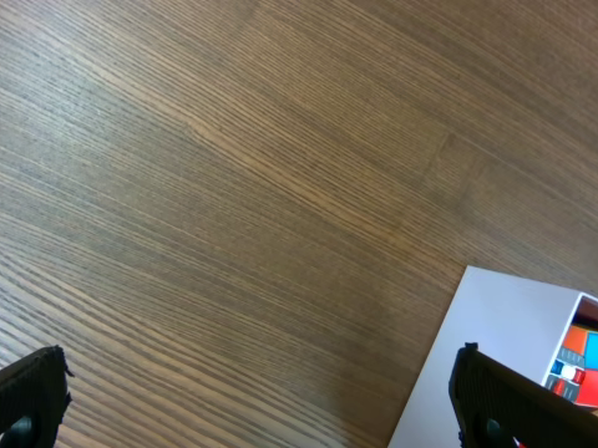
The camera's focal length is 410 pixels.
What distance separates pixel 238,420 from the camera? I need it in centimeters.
27.6 cm
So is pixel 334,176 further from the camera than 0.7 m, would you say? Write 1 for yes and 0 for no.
0
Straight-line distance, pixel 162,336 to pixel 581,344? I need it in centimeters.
27.4 cm
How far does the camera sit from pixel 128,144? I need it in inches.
9.8 in
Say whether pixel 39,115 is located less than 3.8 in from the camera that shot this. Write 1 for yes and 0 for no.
0
